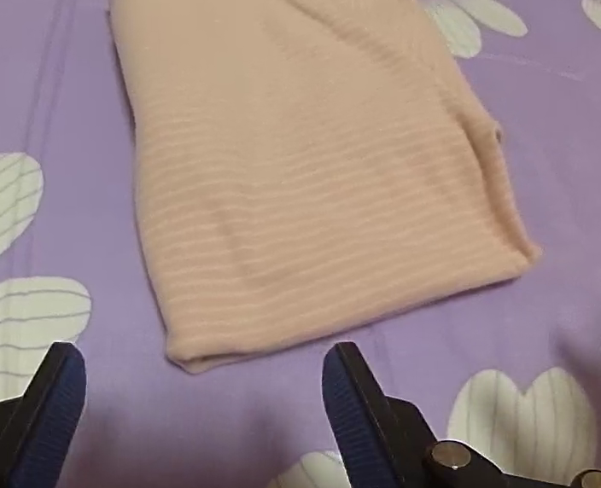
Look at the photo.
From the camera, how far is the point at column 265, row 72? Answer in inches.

10.3

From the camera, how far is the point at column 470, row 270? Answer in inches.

9.3

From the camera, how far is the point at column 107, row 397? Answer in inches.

7.2

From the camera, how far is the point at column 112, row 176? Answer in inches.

9.4

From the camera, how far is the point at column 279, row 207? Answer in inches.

8.8

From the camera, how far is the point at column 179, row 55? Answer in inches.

9.6

